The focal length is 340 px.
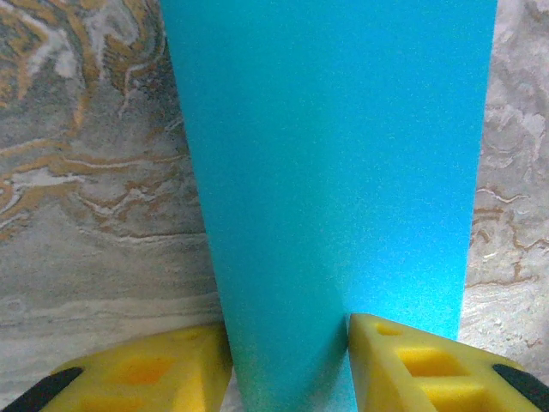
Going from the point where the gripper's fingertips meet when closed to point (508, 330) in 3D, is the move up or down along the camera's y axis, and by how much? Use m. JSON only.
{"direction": "down", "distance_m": 0.020}

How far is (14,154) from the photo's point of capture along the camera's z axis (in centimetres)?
6.1

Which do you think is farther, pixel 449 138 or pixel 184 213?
pixel 449 138

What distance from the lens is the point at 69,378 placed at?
0.060m

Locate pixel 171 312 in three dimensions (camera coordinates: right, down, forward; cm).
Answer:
(-2.6, 2.6, 8.2)

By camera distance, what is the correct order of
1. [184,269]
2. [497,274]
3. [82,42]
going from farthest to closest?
1. [497,274]
2. [184,269]
3. [82,42]

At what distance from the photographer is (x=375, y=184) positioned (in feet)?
0.285

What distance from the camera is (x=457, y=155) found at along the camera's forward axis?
101 millimetres

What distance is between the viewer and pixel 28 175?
6.3 centimetres

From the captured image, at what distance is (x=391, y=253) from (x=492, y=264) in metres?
0.060

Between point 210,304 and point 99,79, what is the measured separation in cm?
5.6

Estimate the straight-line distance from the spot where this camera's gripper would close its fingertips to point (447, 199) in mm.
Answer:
64

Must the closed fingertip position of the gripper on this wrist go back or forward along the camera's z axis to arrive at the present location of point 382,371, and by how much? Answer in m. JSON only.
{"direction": "back", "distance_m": 0.029}

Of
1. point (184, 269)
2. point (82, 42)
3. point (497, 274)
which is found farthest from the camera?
point (497, 274)

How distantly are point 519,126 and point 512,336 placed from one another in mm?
97

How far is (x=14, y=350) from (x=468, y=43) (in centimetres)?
13.3

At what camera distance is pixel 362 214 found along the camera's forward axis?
87 mm

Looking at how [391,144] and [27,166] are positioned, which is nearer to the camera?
[27,166]

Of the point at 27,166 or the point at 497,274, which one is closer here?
the point at 27,166

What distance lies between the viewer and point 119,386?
0.059 m

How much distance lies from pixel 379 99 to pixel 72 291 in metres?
0.082

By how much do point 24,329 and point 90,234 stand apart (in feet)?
0.081

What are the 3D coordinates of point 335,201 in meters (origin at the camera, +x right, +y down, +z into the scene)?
(0.014, -0.001, 0.082)

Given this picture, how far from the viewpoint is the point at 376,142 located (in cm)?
8.4

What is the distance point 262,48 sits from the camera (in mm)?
64

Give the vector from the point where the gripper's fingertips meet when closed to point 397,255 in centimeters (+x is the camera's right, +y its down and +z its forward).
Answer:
(3.3, -2.1, 0.5)

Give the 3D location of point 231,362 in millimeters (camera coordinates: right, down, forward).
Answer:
(-14, 45, 96)
